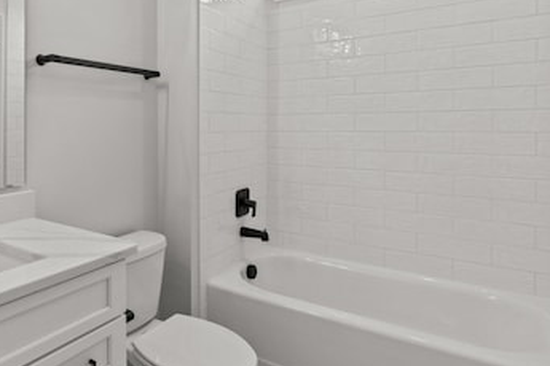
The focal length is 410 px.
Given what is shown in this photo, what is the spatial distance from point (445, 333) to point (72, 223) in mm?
1922

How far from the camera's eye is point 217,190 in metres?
2.25

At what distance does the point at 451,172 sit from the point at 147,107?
1.64 m

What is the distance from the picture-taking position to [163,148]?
6.83ft

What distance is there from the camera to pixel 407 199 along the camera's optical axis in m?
2.52

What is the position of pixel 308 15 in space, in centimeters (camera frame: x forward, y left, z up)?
(258, -20, 107)

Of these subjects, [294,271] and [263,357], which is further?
[294,271]

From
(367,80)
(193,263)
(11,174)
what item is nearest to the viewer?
(11,174)

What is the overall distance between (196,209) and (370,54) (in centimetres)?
134

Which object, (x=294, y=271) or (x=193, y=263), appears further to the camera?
(x=294, y=271)

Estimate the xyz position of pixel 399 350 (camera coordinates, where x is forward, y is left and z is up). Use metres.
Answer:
(1.87, -0.46, -0.64)

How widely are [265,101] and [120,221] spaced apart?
129 cm

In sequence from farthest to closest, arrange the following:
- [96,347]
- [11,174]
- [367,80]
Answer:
[367,80] > [11,174] > [96,347]

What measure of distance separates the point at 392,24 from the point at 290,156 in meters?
0.98

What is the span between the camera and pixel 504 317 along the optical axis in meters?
2.29

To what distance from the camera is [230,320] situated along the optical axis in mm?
2167

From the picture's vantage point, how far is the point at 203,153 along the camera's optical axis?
208 centimetres

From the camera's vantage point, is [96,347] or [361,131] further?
[361,131]

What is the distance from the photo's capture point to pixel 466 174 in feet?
7.85

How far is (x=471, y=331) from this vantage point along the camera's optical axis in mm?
2369

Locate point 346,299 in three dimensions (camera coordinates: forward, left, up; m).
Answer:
(2.60, -0.37, -0.64)

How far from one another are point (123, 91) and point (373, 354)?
5.17 feet

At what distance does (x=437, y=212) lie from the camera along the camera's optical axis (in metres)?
2.47
